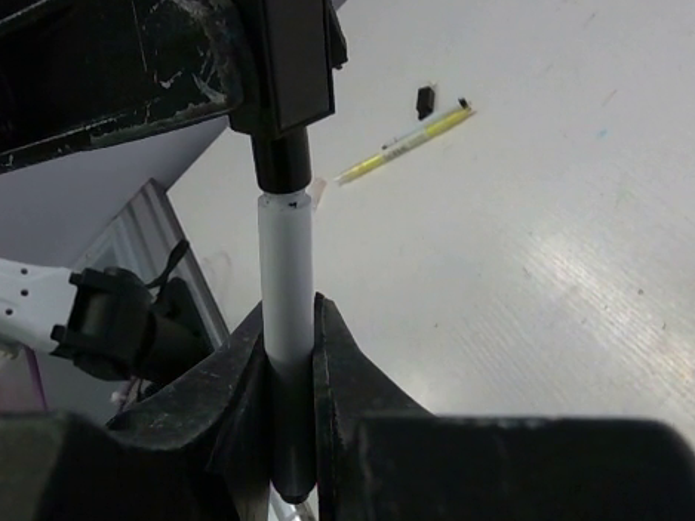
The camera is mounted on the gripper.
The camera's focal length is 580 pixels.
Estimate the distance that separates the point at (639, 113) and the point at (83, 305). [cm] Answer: 46.0 cm
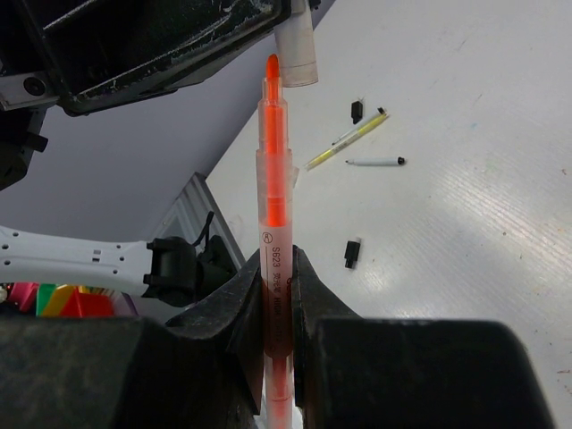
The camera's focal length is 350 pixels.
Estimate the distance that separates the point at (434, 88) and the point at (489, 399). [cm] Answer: 47.4 cm
